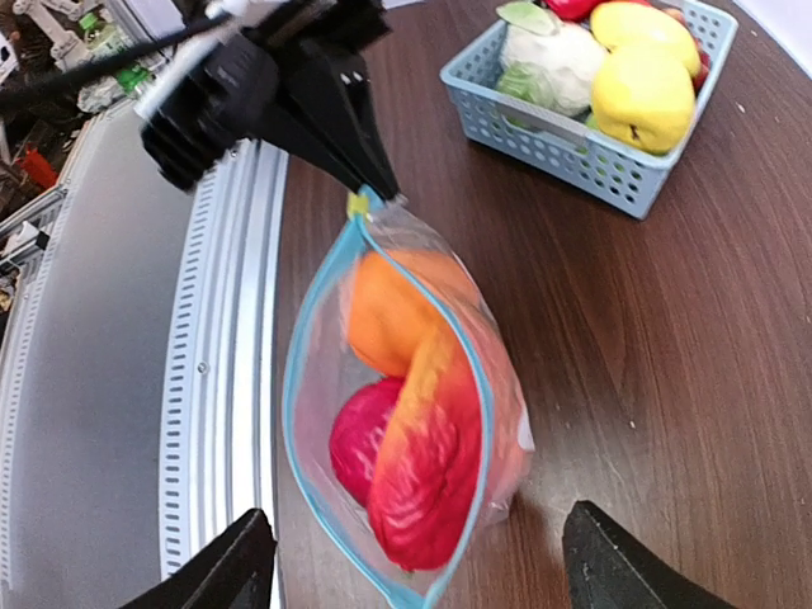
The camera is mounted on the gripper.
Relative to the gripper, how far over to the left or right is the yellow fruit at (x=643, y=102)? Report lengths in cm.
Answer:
14.3 cm to the right
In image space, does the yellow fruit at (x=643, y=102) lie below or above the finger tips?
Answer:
above
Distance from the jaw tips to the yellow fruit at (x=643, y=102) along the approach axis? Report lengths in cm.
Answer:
19.2 cm
